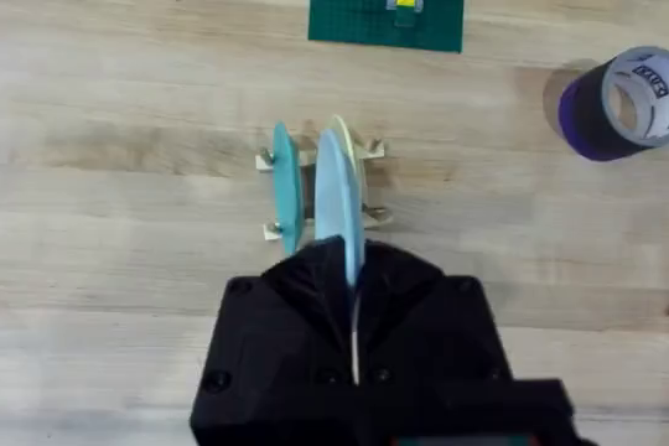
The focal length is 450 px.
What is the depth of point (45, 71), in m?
0.443
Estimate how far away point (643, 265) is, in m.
0.479
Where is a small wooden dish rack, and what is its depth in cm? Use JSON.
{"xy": [373, 150], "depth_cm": 45.2}
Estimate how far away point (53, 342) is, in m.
0.430
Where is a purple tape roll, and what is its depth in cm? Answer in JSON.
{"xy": [628, 100], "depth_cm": 48.3}
